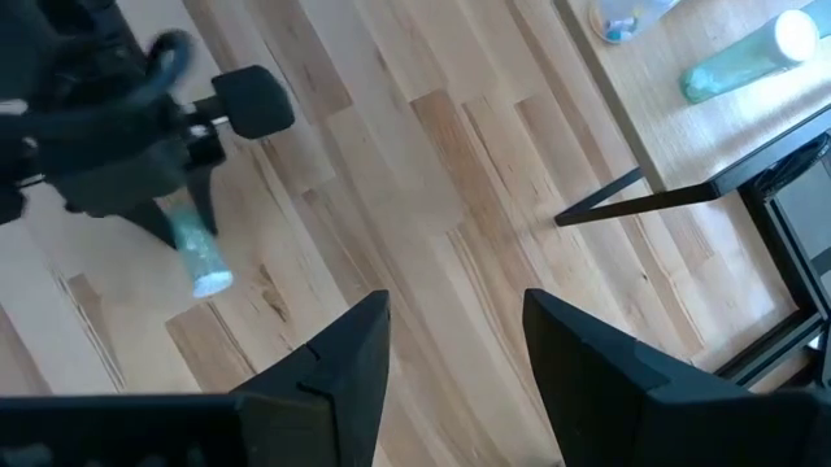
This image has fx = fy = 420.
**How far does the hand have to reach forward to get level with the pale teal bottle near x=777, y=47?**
0.13 meters

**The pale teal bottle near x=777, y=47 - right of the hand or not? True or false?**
true

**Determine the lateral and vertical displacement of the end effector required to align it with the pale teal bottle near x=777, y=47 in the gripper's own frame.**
0.16 meters right, then 0.07 meters up

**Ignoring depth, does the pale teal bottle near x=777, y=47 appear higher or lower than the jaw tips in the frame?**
higher

